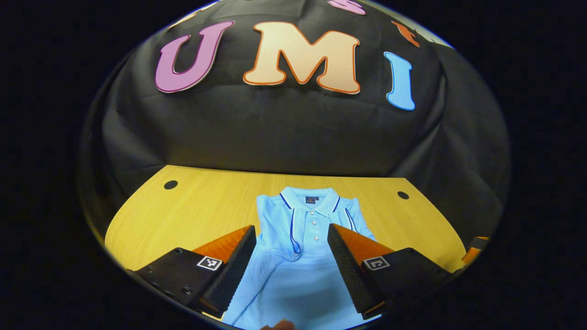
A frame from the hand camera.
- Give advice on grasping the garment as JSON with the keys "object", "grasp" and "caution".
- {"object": "light blue polo shirt", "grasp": "pinch a fold of the fabric gently between the fingers", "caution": "lift slowly so that the fabric doesn't snag or bunch up"}
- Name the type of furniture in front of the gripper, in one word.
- Table
- Can you tell how far pixel column 382, row 220 is from the camera, in cm?
- approx. 31.8 cm
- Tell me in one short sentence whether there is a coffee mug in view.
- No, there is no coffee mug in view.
